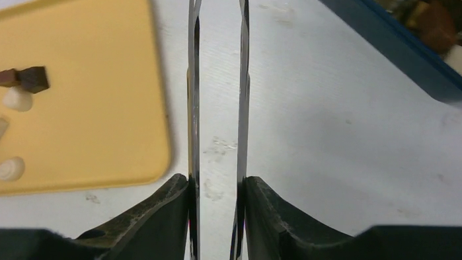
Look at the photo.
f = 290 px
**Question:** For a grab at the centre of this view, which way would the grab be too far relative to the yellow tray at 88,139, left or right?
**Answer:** right

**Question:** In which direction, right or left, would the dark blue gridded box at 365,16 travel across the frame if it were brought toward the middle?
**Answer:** left

